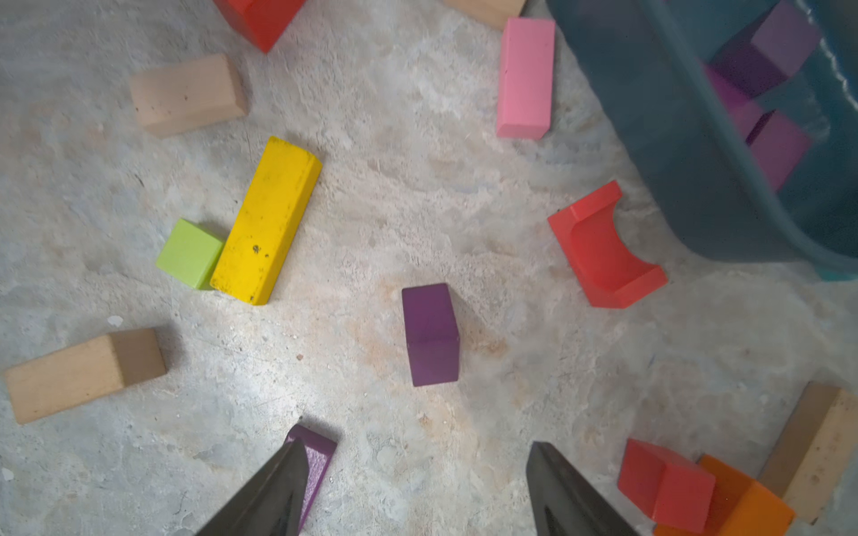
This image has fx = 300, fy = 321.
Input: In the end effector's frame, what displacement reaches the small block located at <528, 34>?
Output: 6.5 centimeters right, 13.0 centimeters up, 16.1 centimeters forward.
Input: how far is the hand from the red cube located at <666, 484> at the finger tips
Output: 15.9 centimeters.
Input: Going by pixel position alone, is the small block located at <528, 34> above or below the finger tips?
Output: Above.
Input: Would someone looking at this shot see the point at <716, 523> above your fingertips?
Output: No.
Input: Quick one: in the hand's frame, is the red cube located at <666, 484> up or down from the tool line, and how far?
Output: 7.7 centimeters down.
